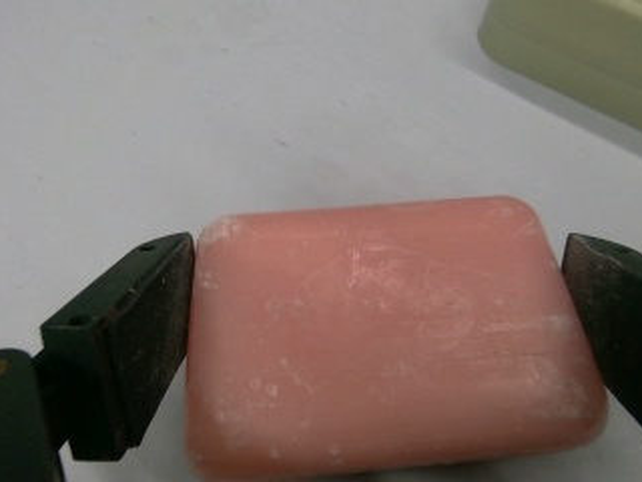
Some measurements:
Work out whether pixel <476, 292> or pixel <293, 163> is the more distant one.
pixel <293, 163>
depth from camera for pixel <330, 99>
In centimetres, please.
15.1 centimetres
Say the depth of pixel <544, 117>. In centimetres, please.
14.4 centimetres
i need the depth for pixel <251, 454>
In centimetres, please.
6.4 centimetres
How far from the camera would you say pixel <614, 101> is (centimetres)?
13.8 centimetres
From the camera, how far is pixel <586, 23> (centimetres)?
12.9 centimetres
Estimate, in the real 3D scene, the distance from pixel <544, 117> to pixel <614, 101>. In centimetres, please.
2.2 centimetres
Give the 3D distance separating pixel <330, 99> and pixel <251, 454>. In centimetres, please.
11.9 centimetres
